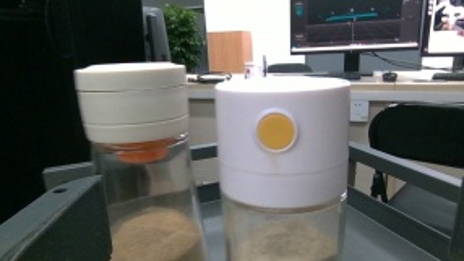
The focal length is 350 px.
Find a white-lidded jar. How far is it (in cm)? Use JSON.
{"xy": [283, 114], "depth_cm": 14.7}
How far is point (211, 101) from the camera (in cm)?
164.6
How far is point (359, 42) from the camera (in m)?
1.71
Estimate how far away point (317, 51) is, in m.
1.79
